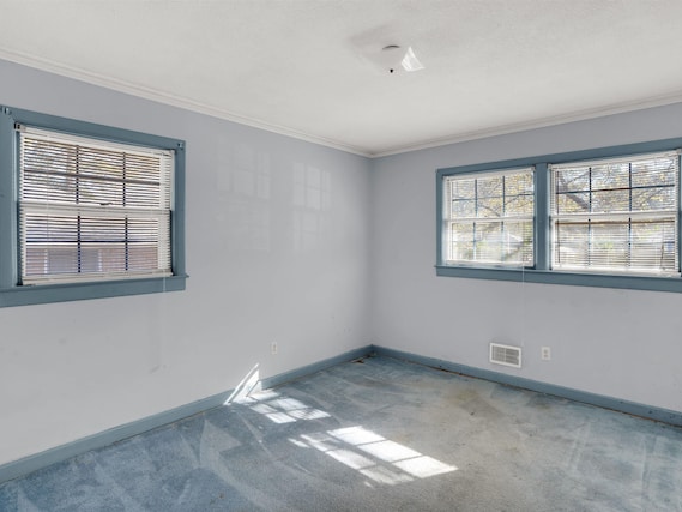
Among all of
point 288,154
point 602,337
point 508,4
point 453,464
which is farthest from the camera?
point 288,154

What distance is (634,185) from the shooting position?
331cm

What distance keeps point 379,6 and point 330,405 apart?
3.00 meters

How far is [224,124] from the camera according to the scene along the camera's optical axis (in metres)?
3.49

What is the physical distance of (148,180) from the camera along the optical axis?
3052 mm

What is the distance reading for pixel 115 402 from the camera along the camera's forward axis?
287 cm

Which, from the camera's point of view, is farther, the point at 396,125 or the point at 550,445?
the point at 396,125

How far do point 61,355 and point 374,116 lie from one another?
3041 mm

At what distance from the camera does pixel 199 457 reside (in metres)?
2.68

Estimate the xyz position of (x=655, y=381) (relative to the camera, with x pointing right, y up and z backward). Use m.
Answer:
(2.55, -1.02, -3.20)

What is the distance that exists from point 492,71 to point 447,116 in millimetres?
965

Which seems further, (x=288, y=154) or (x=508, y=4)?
(x=288, y=154)

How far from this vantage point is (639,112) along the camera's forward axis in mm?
3215

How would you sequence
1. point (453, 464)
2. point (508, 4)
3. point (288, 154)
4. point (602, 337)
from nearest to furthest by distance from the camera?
point (508, 4)
point (453, 464)
point (602, 337)
point (288, 154)

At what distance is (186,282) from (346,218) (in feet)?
6.97

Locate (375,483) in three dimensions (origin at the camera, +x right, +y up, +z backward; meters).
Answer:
(0.21, -1.37, -2.39)

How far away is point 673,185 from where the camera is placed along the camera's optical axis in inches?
124

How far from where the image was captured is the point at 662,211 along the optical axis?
3.16m

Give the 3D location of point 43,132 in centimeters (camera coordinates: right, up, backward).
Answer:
(-191, 79, -256)

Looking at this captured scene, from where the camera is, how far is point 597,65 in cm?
253

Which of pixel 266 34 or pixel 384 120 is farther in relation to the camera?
pixel 384 120

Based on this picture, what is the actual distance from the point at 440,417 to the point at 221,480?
5.78 feet

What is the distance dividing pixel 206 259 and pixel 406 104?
2128 mm
